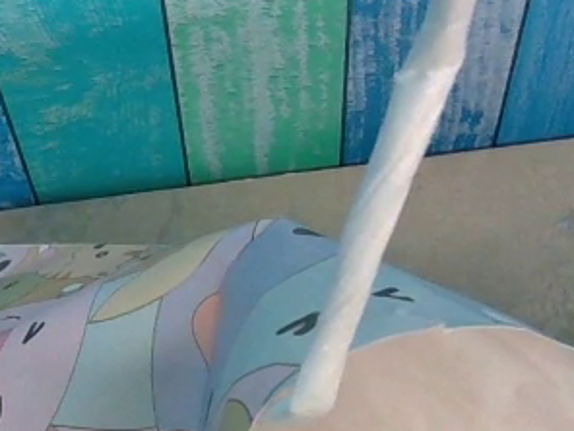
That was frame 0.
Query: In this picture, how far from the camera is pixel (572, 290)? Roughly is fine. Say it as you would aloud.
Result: forty centimetres
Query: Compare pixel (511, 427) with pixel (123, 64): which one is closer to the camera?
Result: pixel (511, 427)
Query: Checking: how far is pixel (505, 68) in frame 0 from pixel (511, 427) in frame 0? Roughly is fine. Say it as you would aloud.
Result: thirty-two centimetres
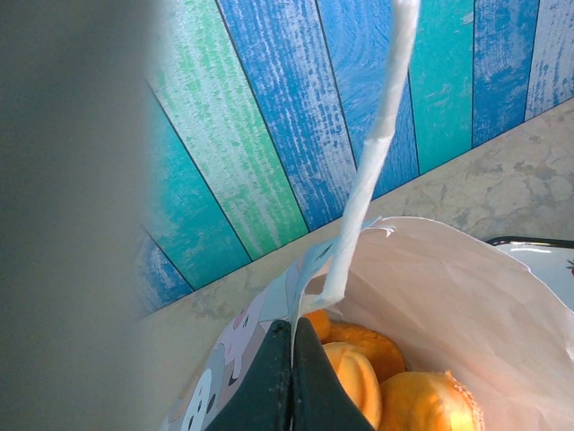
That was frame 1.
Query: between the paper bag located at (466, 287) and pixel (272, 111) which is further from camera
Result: pixel (272, 111)
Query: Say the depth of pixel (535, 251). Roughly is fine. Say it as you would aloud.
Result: thirty-seven centimetres
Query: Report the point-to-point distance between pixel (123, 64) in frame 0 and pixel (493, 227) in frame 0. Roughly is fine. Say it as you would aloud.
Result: twenty-two centimetres
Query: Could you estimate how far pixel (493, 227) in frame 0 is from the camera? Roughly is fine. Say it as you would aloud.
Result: forty-two centimetres
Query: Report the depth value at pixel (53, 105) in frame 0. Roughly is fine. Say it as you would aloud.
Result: forty-one centimetres
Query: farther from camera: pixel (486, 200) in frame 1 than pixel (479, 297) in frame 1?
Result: yes
